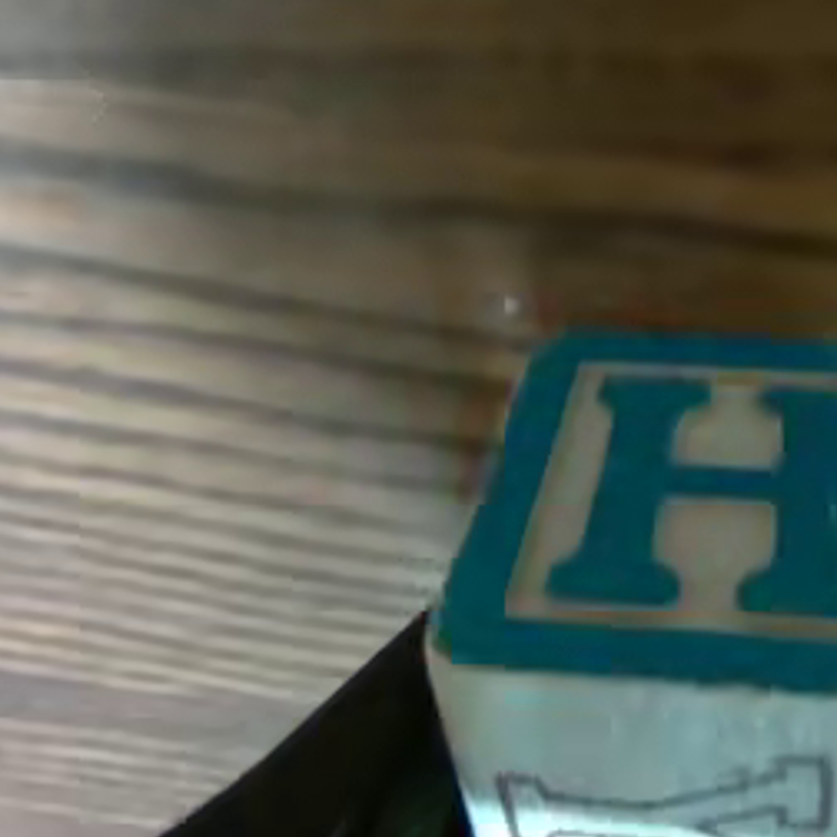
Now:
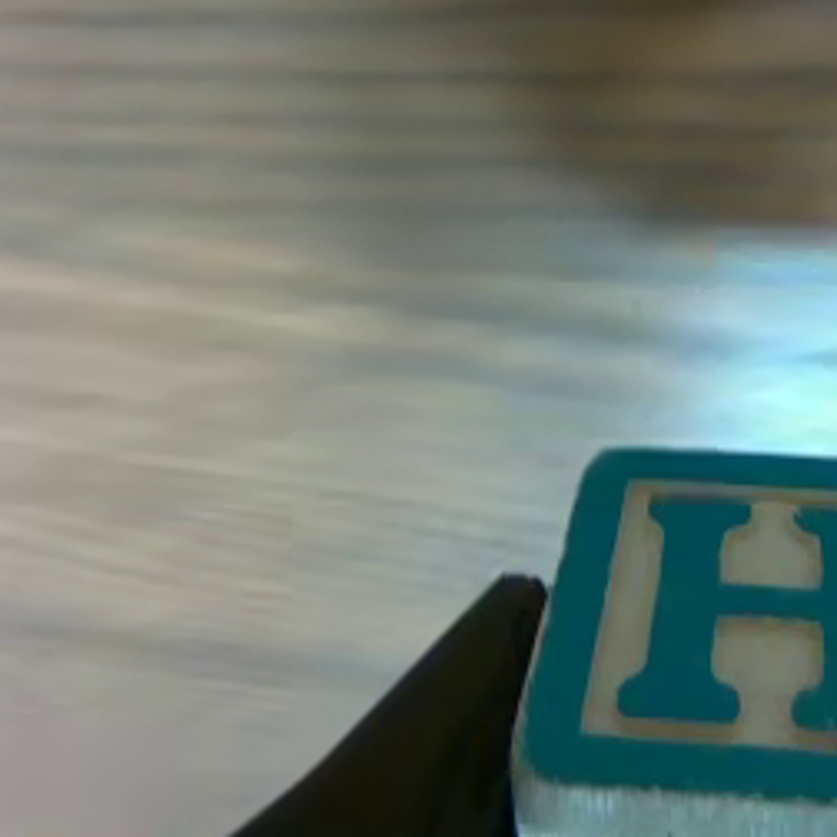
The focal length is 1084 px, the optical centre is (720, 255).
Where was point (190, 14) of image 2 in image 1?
out of view
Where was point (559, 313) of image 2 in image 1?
[10, 136]
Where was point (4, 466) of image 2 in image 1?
out of view
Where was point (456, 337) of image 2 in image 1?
out of view
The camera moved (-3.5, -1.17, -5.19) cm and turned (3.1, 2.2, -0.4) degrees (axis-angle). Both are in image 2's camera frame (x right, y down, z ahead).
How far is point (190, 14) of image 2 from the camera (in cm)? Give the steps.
In image 1: out of view, so can't triangulate
Depth by eye ~ 11.2 cm
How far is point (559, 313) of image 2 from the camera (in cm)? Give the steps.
In image 1: (10, 136)
Lens distortion: too large to triangulate
Depth by eye ~ 12.7 cm
